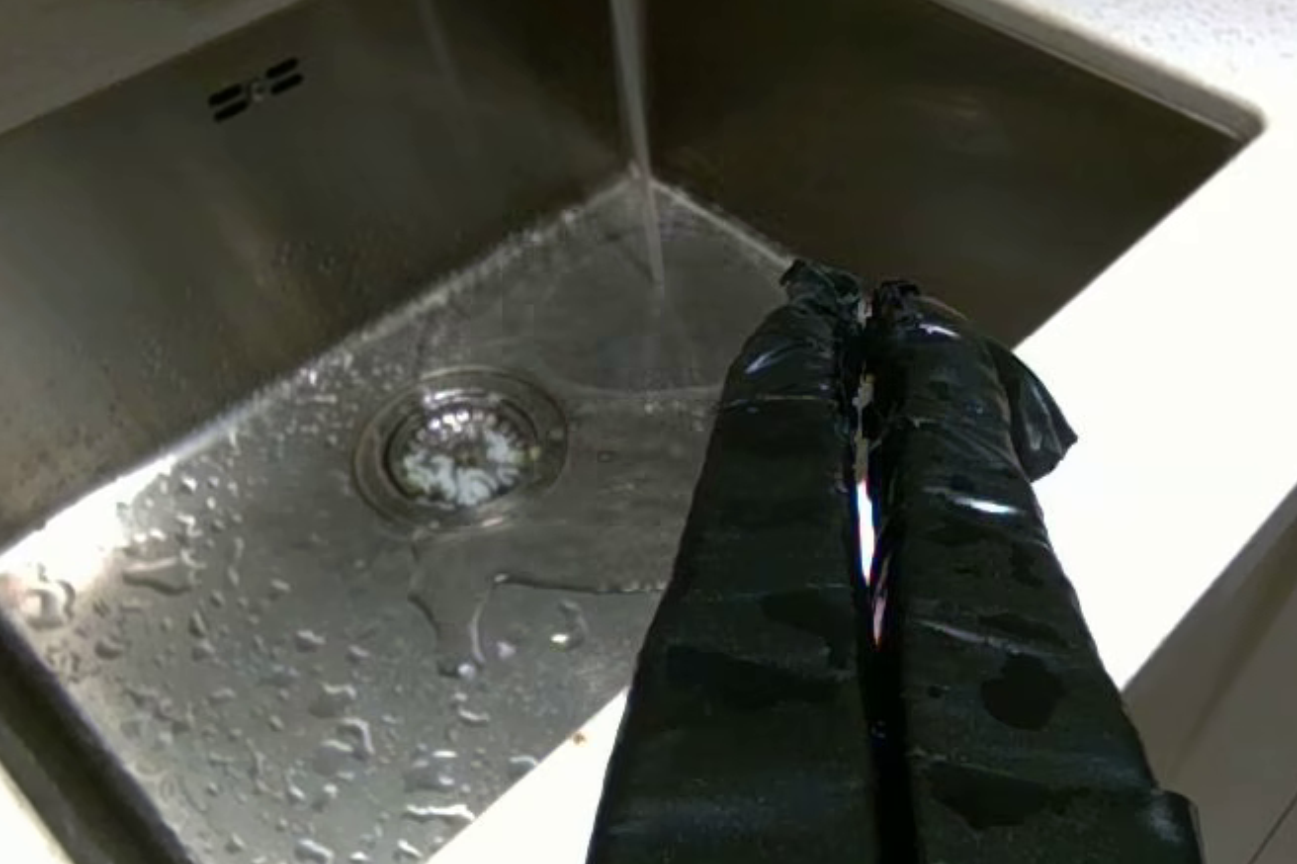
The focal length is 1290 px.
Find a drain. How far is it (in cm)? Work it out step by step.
Location: (463, 437)
Edges: (356, 447), (564, 447)
Apparent span = 564 - 356 = 208 px
Real span ≈ 11.1 cm
Distance = focal length * real span / apparent span = 1290 * 11.1 / 208 = 68.8 cm
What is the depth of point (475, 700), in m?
0.591
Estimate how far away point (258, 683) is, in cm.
59.5
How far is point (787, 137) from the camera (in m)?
0.745
